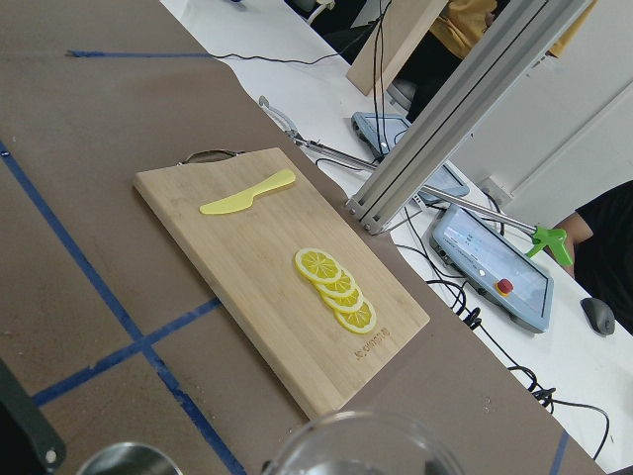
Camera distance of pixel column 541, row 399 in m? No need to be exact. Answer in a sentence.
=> The scene depth at pixel column 541, row 399 is 0.68 m.
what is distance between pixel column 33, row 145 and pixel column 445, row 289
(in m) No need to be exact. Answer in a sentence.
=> Pixel column 33, row 145 and pixel column 445, row 289 sit about 0.69 m from each other.
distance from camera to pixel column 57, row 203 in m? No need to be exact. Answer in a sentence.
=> From the lens, pixel column 57, row 203 is about 0.45 m away.
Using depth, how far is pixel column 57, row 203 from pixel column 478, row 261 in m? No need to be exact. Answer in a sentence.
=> Going straight from pixel column 57, row 203 to pixel column 478, row 261 covers 0.78 m.
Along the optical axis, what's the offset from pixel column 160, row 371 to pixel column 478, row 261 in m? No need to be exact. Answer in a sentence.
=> Depth-wise, pixel column 478, row 261 exceeds pixel column 160, row 371 by 0.56 m.
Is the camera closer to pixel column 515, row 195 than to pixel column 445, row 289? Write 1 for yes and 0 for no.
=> 0
